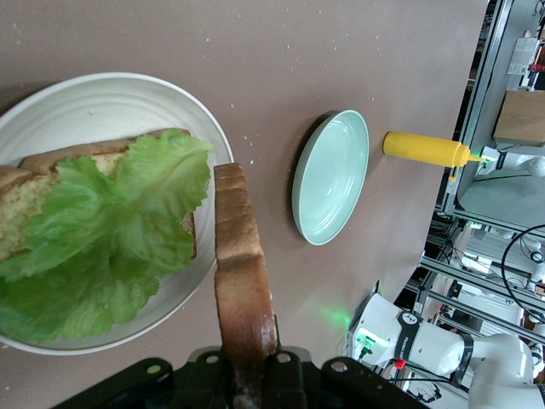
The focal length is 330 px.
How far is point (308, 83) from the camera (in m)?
0.408
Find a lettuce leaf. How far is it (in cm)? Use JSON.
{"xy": [103, 239], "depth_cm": 20.7}
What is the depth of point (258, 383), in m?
0.110
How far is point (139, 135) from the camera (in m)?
0.242
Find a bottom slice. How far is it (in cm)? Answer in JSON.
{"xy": [51, 182], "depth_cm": 18.7}
